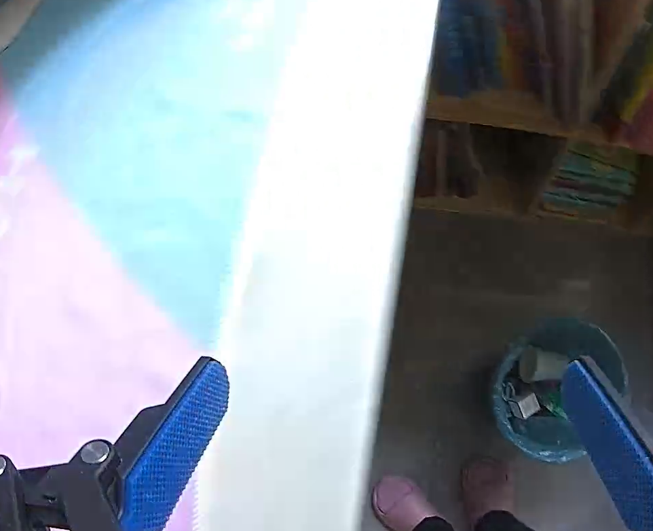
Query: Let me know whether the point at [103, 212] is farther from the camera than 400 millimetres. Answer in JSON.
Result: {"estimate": false}
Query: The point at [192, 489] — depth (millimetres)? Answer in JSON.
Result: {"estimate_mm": 172}
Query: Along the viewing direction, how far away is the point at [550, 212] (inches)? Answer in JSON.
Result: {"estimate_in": 35}
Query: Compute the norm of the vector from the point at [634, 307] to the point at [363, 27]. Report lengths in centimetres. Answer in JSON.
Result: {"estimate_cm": 98}
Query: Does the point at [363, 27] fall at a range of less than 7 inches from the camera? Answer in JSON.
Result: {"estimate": false}
